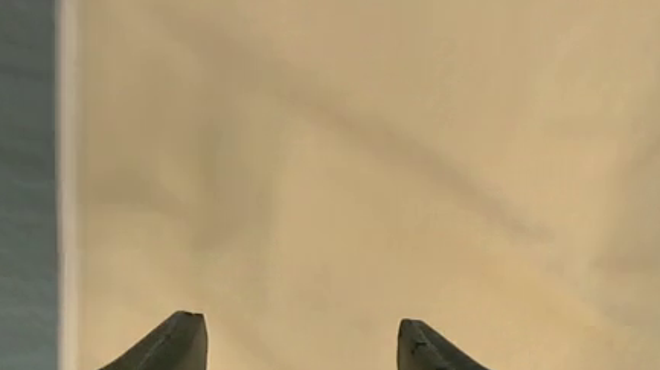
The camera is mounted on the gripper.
**sideways move needed to align with the cloth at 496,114?
A. left: 9.2 centimetres
B. right: 9.2 centimetres**
B

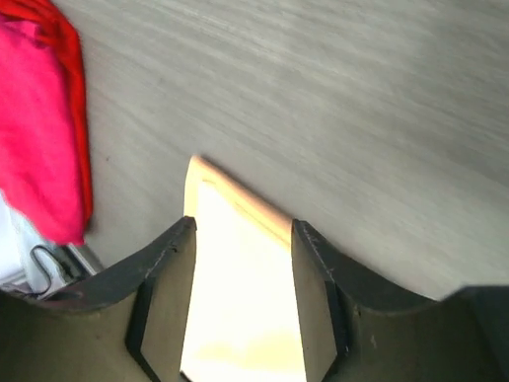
**sideways move needed to align with the cloth at 21,93?
A. left: 23.7 centimetres
B. right: 23.7 centimetres**
A

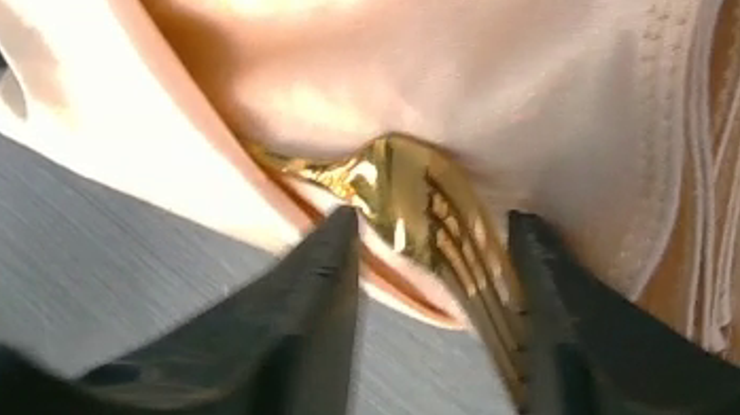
**sideways move needed to align with the gold fork? Use cm.**
Left: 0.2 centimetres.

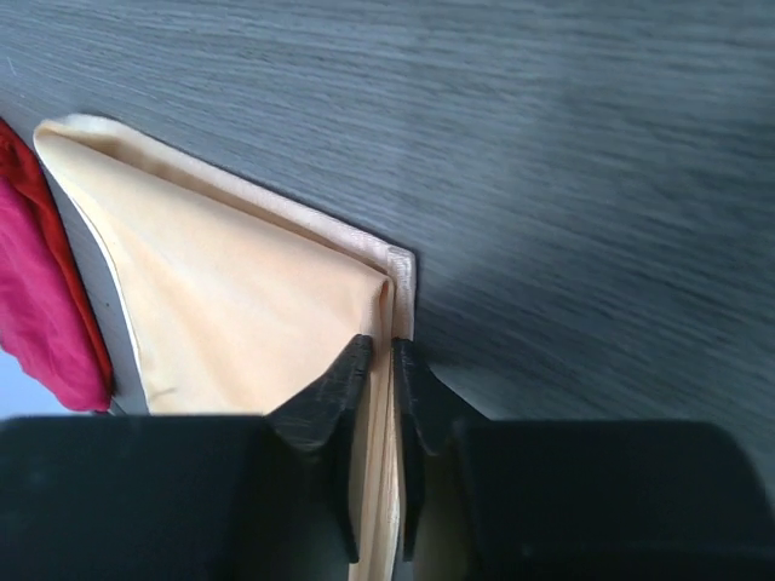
**sideways move needed to align with the red cloth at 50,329?
A. right: 31.7 centimetres
B. left: 31.7 centimetres**
B

